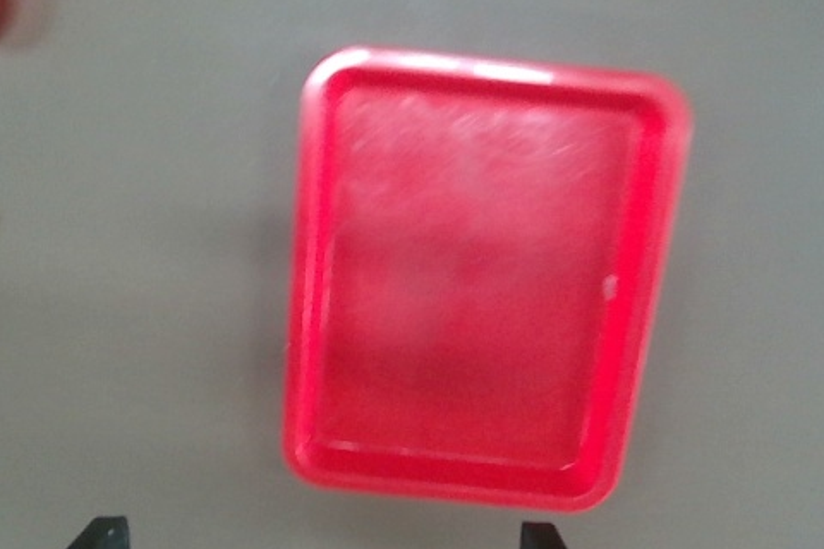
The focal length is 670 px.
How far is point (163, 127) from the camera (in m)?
0.496
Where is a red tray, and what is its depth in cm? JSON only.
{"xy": [486, 201], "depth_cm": 49.8}
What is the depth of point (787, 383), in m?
0.522
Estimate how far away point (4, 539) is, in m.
0.590
